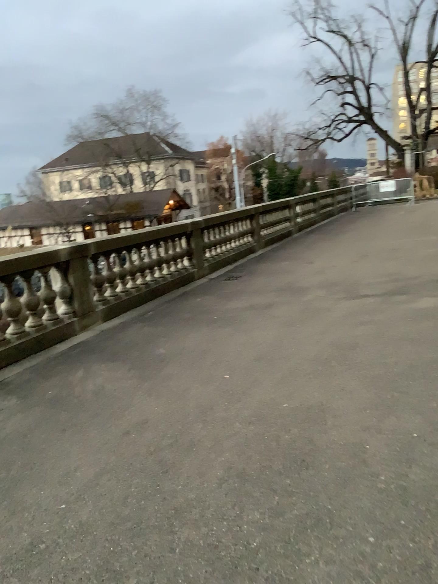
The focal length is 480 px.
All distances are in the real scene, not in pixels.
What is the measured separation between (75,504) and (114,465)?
1.14 ft

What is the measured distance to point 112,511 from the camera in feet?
7.64

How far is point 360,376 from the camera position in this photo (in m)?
3.51

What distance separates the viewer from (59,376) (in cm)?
448

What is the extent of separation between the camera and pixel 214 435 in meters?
2.93

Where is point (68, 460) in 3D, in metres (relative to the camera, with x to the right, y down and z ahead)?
(-0.88, 1.04, 2.85)

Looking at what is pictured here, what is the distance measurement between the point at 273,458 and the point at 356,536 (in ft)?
2.28

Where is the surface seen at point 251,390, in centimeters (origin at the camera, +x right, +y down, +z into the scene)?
(24, 76, 352)

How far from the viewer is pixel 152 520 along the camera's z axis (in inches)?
87.5

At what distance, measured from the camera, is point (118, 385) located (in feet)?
13.1

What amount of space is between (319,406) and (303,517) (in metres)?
1.07

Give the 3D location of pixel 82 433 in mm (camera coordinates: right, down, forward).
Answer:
(-897, 976, 3184)

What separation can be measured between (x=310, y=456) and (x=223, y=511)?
0.60m

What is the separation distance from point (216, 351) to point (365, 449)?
2.13 metres

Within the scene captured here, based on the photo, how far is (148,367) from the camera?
4.35m

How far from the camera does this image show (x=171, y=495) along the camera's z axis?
2400 mm

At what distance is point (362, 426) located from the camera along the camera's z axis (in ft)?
9.20

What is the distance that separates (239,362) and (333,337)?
98cm
